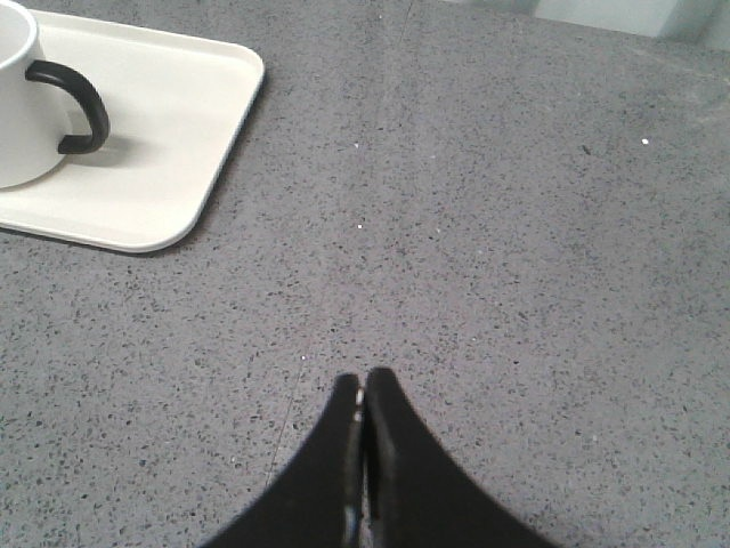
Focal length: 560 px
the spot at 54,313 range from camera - 0.322 m
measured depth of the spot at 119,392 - 0.297 m
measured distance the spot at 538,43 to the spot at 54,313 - 0.459 m
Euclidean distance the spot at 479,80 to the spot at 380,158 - 0.136 m
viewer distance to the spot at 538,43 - 0.527 m
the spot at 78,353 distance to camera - 0.308 m
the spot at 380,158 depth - 0.419 m
